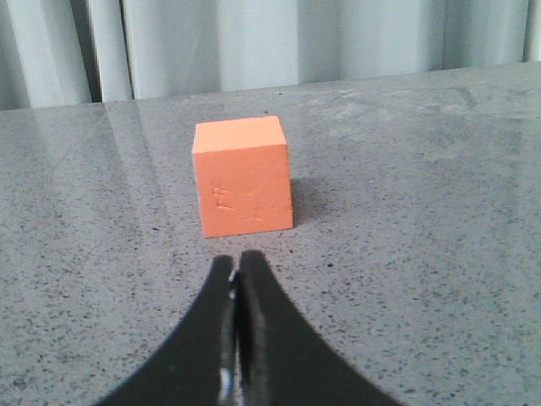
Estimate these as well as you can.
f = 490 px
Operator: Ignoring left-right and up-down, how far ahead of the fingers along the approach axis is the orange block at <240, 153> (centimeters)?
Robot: The orange block at <240, 153>: 18.4 centimeters.
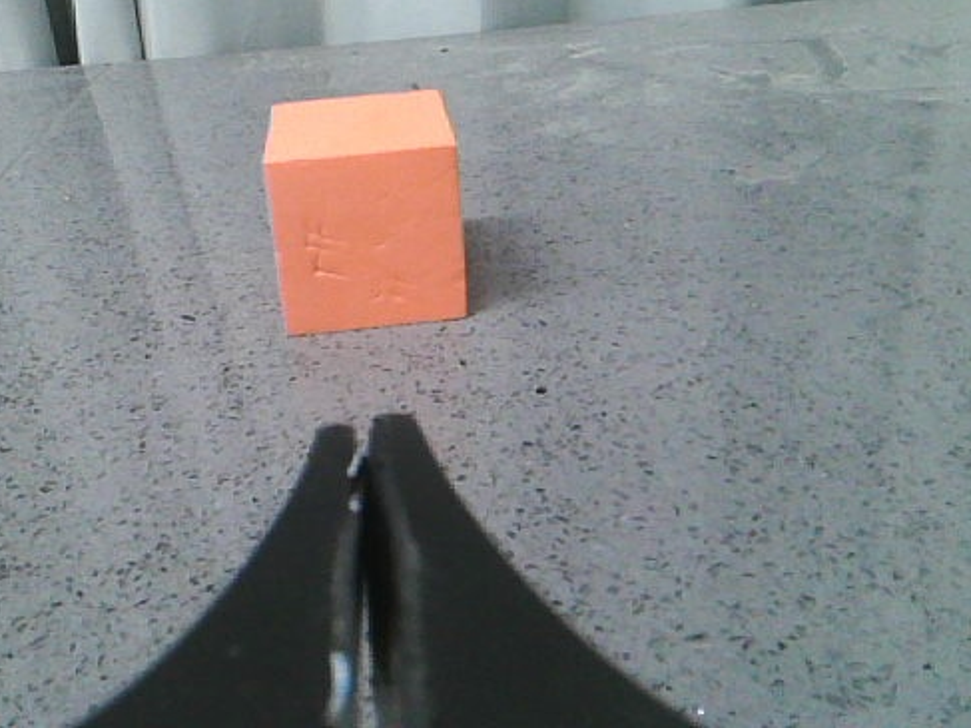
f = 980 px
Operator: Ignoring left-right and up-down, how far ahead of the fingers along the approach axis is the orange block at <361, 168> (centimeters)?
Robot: The orange block at <361, 168>: 18.6 centimeters.
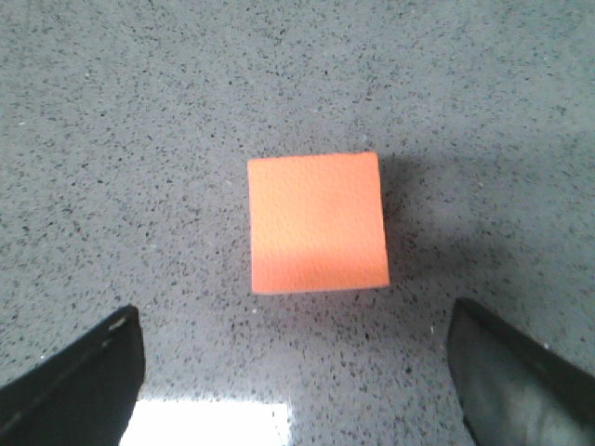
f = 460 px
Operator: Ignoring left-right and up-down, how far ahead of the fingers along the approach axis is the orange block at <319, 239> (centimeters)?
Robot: The orange block at <319, 239>: 8.6 centimeters.
